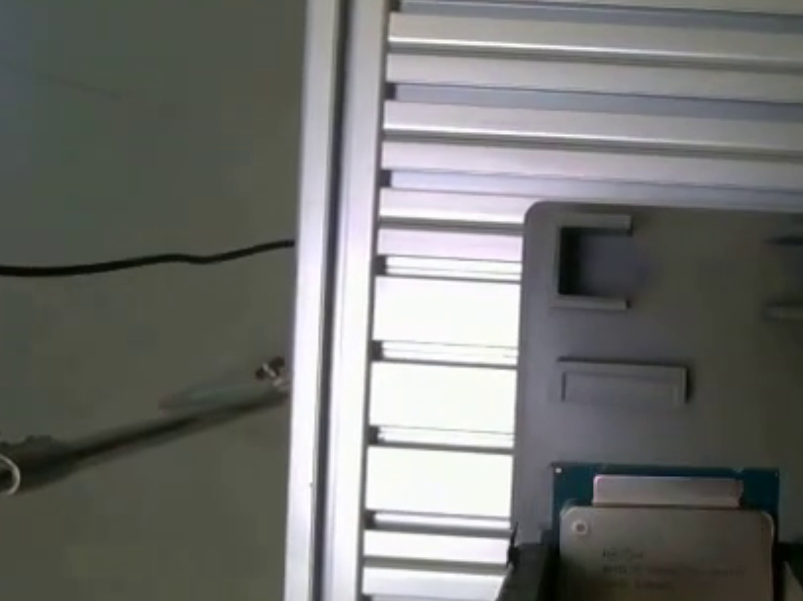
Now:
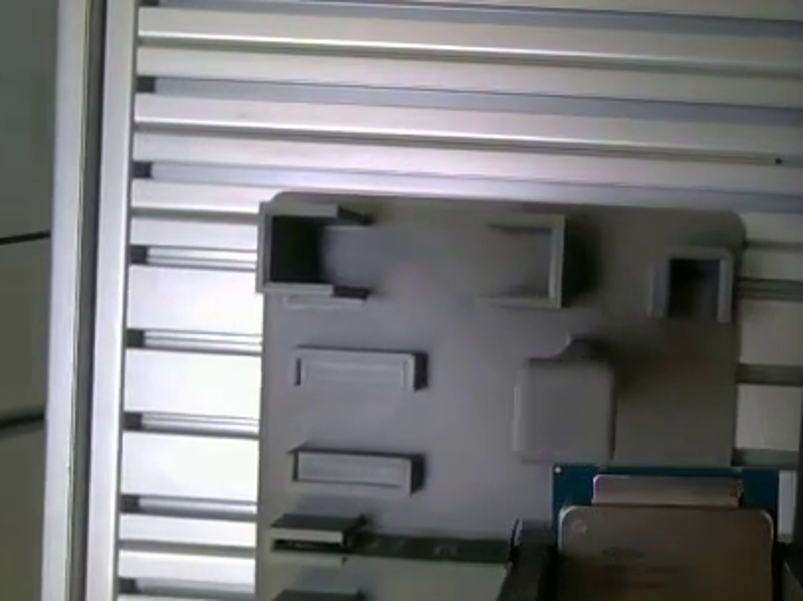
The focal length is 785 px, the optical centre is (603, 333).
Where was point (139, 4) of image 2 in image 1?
[389, 10]
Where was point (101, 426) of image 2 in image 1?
[344, 441]
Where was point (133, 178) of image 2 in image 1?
[380, 187]
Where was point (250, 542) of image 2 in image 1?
[499, 559]
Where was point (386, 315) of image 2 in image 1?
[648, 327]
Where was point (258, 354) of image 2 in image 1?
[512, 367]
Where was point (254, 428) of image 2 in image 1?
[507, 442]
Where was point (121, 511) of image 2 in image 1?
[365, 526]
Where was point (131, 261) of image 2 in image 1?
[377, 272]
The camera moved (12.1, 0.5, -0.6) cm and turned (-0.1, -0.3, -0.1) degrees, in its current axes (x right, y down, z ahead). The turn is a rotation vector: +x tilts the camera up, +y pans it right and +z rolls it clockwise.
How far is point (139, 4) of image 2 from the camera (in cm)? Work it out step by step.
Same point in image 1: (389, 10)
Lens distortion: small
Without the rotation = (389, 10) rotated by (0.1, 0.3, 0.1) degrees = (394, 8)
Shift in x = 394 − 139 = 255 px
Pixels from centre = 394 − 603 = -209 px
Depth = (focal length × move right − pixels from centre × move ahead) ÷ shift = (785 × 12.1 − (-209) × (-0.6)) ÷ 255 = (9498.5 − 125.4) ÷ 255 = 9373.1 ÷ 255 = 36.8 cm
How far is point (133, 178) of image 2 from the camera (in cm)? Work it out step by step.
Same point in image 1: (380, 187)
Lens distortion: small
Without the rotation = (380, 187) rotated by (0.1, 0.3, 0.1) degrees = (385, 185)
Shift in x = 385 − 133 = 252 px
Pixels from centre = 385 − 603 = -218 px
Depth = (focal length × move right − pixels from centre × move ahead) ÷ shift = (785 × 12.1 − (-218) × (-0.6)) ÷ 252 = (9498.5 − 130.8) ÷ 252 = 9367.7 ÷ 252 = 37.2 cm
